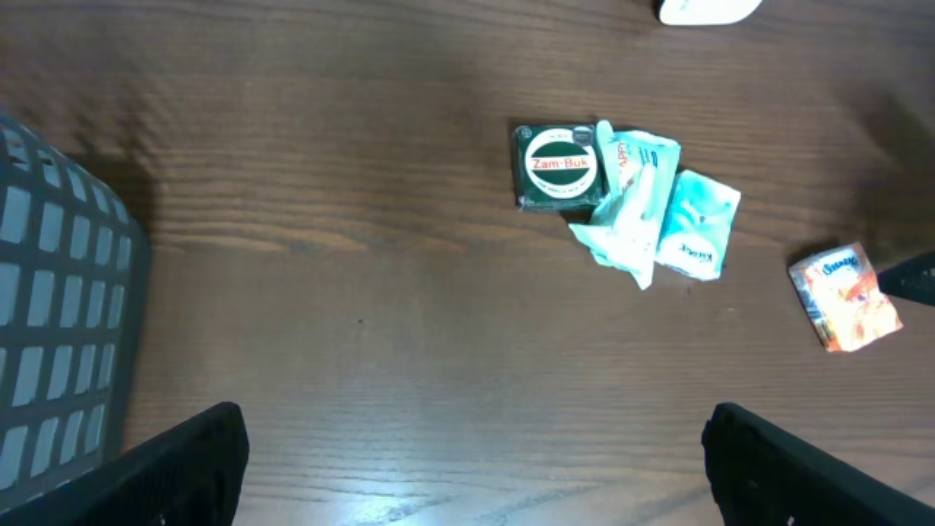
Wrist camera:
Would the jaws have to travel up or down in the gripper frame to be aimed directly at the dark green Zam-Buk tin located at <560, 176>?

Down.

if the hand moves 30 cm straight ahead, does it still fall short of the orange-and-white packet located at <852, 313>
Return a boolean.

False

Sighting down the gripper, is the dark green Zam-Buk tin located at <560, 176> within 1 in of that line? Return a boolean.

False

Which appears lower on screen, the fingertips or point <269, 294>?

The fingertips.

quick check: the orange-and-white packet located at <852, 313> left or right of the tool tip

Right.

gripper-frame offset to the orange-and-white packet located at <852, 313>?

0.299 m right, 0.124 m down, 0.244 m forward.

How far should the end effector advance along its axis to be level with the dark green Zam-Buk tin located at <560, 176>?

Approx. 0.283 m.

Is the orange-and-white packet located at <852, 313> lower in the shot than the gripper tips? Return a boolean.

False.

